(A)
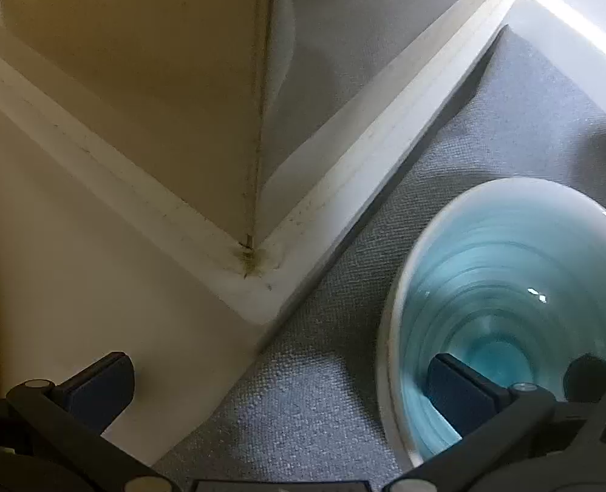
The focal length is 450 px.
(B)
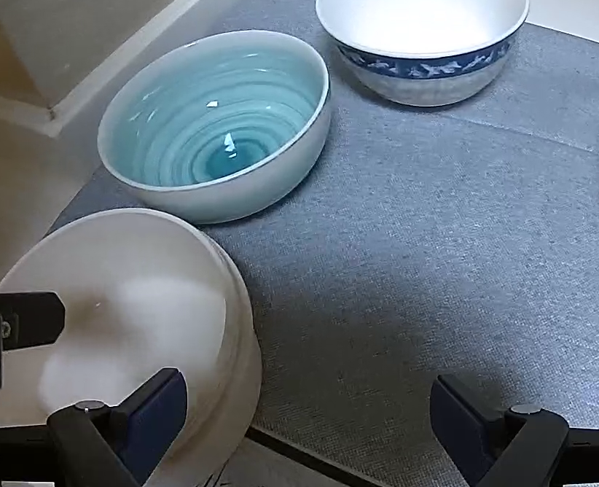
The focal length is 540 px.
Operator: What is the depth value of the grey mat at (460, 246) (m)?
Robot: roughly 0.242 m
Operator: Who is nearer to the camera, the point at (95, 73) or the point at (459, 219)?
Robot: the point at (459, 219)
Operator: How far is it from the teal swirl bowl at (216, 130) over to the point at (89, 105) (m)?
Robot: roughly 0.076 m
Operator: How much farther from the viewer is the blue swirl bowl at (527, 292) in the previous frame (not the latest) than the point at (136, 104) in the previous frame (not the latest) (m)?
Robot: roughly 0.076 m
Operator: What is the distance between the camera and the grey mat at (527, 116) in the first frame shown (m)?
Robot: roughly 0.195 m
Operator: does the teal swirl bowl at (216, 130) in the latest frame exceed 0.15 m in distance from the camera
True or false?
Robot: true
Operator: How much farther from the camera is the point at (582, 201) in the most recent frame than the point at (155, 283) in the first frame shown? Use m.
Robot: 0.091 m
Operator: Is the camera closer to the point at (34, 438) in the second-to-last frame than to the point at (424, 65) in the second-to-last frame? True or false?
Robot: true
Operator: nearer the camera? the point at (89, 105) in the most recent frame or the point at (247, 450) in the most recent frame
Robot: the point at (247, 450) in the most recent frame
